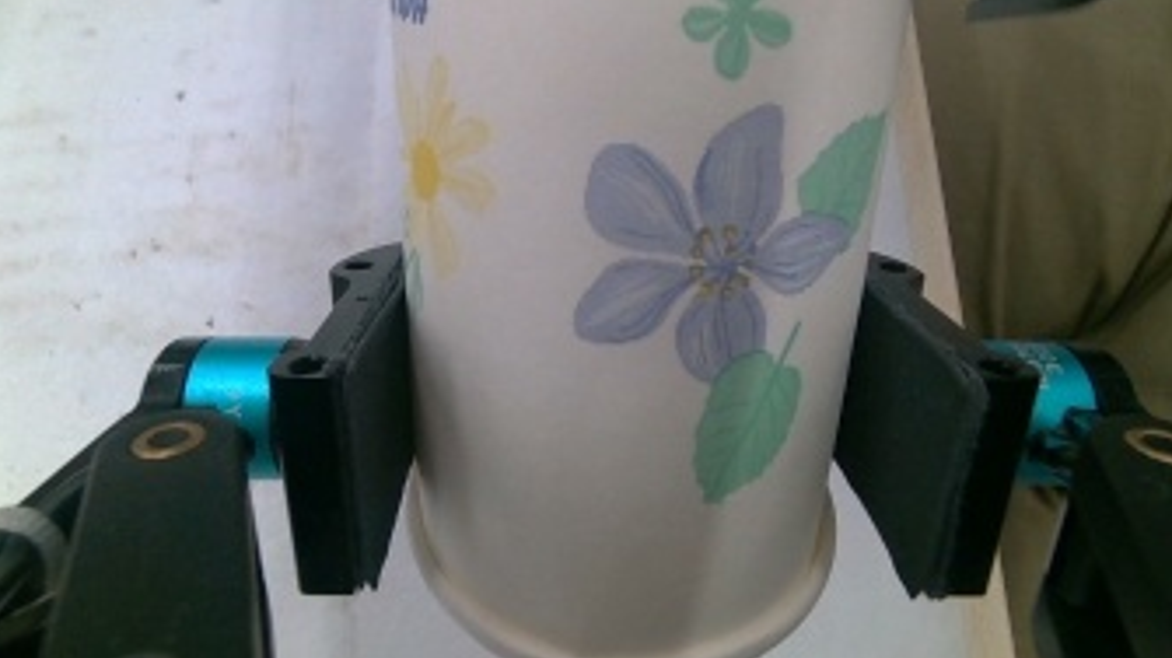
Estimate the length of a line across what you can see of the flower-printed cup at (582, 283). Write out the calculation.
Real span ≈ 4.8 cm
Opposite edges: (407, 283), (858, 283)
Apparent span = 858 - 407 = 451 px
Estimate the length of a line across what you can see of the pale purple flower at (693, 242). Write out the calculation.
Real span ≈ 2.2 cm
Opposite edges: (575, 314), (782, 190)
Apparent span = √((782 - 575)² + (314 - 190)²) = 241 px
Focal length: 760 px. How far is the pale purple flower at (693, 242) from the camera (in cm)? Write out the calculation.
Depth = focal length · real span / apparent span = 760 · 2.2 / 241 = 6.9 cm
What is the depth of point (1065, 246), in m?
0.296
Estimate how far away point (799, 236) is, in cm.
7.2
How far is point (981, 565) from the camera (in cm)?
7.7
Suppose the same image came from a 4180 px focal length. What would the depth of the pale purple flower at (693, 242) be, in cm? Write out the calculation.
Depth = focal length · real span / apparent span = 4180 · 2.2 / 241 = 38.2 cm
